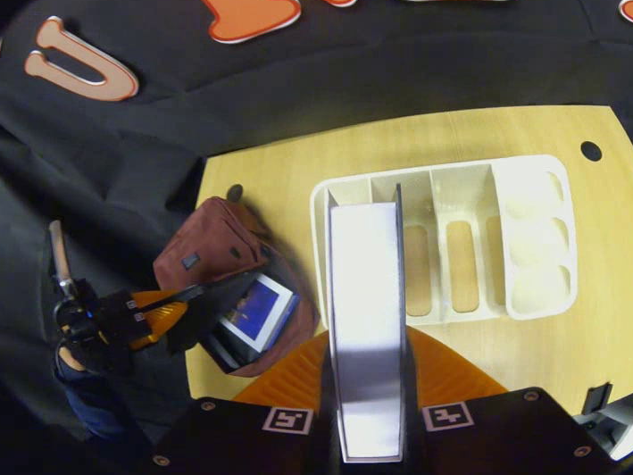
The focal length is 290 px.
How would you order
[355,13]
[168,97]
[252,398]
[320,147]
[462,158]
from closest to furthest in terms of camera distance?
[252,398]
[355,13]
[168,97]
[462,158]
[320,147]

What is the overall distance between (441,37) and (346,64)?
0.142 metres

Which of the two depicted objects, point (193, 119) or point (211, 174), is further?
point (211, 174)

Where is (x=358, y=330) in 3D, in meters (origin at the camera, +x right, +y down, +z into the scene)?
(0.016, 0.045, 0.114)

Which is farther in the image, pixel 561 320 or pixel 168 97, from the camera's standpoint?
pixel 168 97

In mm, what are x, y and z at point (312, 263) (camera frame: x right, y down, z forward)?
(-10, 61, 581)

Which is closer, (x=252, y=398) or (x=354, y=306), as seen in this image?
(x=252, y=398)

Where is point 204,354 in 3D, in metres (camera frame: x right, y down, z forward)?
(-0.308, 0.351, 0.667)

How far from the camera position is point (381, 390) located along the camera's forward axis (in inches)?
4.29

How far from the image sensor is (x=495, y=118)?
0.477m

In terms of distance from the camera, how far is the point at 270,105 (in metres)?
0.472

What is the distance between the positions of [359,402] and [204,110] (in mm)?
564

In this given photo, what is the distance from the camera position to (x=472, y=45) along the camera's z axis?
248 mm

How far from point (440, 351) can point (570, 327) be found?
0.457 metres

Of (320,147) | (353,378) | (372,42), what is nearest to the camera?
(353,378)

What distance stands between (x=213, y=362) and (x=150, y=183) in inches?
22.67

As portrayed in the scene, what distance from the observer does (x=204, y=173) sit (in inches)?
32.84

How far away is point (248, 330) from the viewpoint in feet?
1.793

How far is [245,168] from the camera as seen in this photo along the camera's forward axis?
2.418 ft

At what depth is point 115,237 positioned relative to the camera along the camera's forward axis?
0.691m

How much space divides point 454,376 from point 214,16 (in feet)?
1.359

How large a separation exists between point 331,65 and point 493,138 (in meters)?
0.372

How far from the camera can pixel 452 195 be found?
40.4 cm
